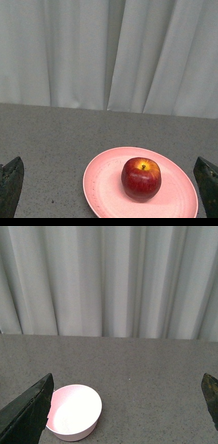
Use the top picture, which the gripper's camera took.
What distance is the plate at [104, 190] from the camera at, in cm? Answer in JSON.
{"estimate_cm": 42.5}

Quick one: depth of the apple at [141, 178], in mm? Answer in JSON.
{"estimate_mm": 372}

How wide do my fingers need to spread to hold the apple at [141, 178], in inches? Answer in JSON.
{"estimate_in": 2.9}

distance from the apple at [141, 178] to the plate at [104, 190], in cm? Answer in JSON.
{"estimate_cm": 9.0}

